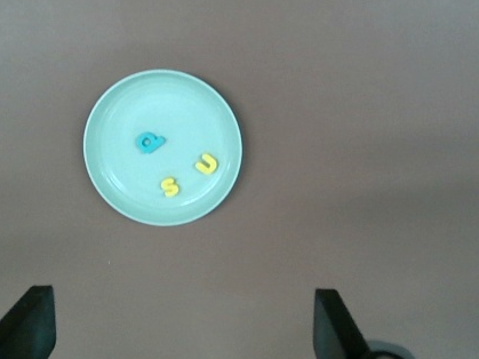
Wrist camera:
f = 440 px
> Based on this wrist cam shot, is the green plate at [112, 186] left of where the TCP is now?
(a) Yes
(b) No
(a) Yes
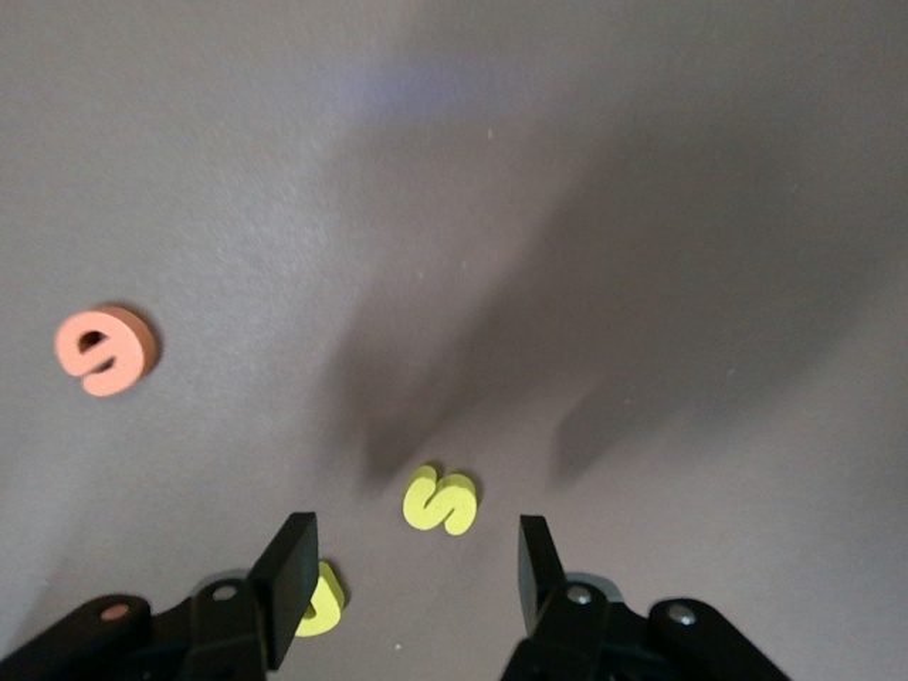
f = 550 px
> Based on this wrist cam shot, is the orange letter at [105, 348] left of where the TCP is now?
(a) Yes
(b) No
(a) Yes
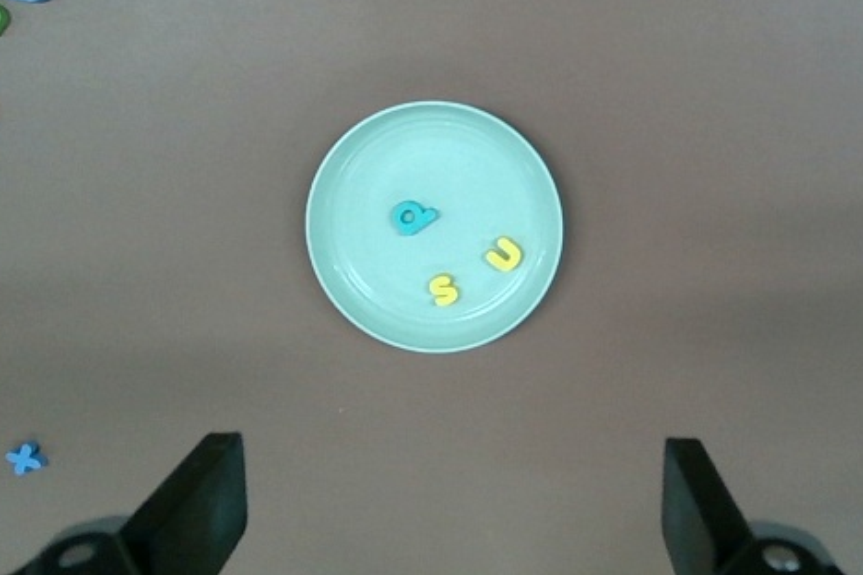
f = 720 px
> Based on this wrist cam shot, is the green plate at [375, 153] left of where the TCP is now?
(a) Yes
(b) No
(a) Yes
